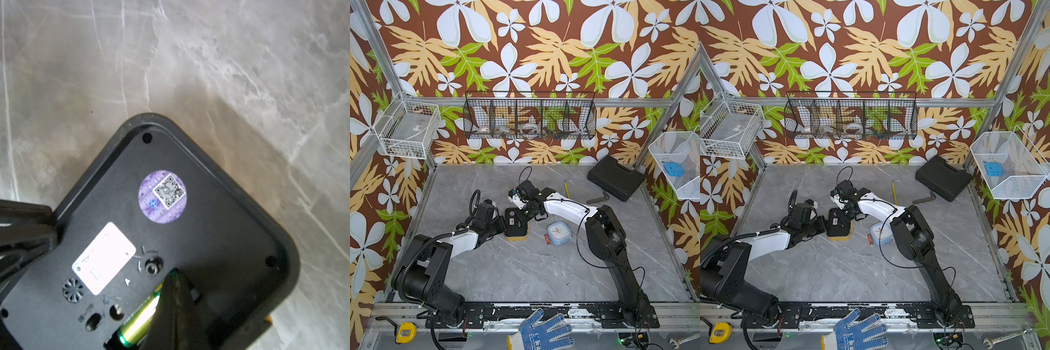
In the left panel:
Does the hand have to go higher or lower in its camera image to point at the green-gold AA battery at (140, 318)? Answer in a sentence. In image space, the end effector points at the green-gold AA battery at (140, 318) after moving down.
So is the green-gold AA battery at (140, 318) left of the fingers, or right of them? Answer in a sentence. The green-gold AA battery at (140, 318) lies to the gripper's left.
